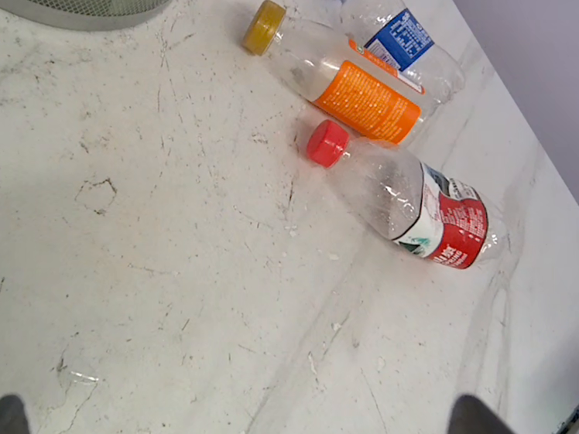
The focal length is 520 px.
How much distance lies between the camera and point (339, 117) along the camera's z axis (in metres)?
0.43

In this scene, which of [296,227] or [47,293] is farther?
[296,227]

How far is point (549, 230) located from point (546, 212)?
0.02 metres

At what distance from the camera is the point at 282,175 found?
1.307ft

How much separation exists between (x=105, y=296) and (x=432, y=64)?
1.129ft

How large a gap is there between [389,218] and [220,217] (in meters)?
0.13

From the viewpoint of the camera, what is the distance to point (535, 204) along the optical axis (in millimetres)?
596

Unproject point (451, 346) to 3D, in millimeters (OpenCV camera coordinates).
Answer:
(122, 89, 435)

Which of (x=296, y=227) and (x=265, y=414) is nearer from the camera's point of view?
(x=265, y=414)

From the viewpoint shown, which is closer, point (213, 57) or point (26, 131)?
point (26, 131)

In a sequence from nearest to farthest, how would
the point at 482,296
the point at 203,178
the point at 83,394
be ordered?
1. the point at 83,394
2. the point at 203,178
3. the point at 482,296

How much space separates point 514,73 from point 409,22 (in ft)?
1.04

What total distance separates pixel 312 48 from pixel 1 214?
251mm

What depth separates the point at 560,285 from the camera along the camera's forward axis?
0.56m

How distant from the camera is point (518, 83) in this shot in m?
0.73

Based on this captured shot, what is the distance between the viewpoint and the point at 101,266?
0.957ft

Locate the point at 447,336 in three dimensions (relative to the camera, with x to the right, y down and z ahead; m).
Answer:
(0.119, 0.082, 0.438)

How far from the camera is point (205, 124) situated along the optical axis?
0.37 metres

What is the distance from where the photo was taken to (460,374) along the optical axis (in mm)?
431

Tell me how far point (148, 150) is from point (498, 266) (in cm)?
34.3

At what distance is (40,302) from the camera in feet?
0.88

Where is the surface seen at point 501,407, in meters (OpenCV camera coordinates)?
(0.159, 0.131, 0.443)

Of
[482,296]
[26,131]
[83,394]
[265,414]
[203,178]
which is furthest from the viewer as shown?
[482,296]
